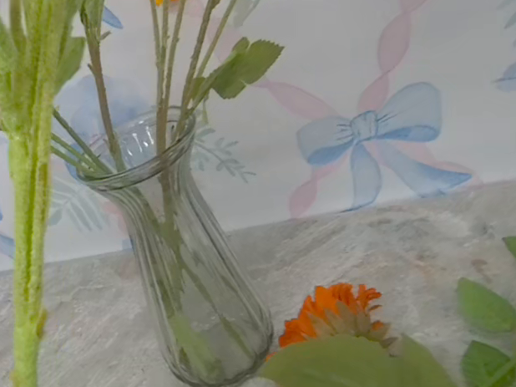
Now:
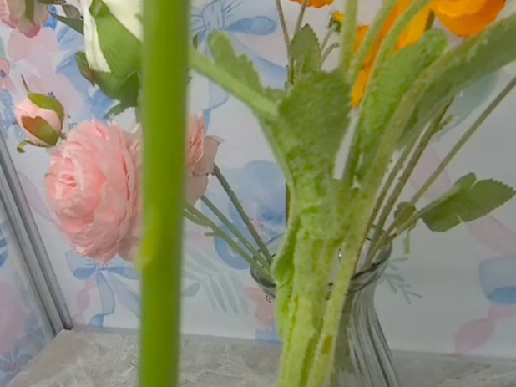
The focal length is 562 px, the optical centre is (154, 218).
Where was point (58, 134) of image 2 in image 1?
out of view
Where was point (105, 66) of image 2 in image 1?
out of view
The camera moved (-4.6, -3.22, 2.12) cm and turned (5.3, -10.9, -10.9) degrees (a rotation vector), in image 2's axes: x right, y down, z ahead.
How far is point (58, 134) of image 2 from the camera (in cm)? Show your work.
Same point in image 1: out of view, so can't triangulate
Estimated depth ≈ 33.3 cm
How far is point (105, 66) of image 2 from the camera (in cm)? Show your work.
Same point in image 1: out of view, so can't triangulate
Estimated depth ≈ 20.7 cm
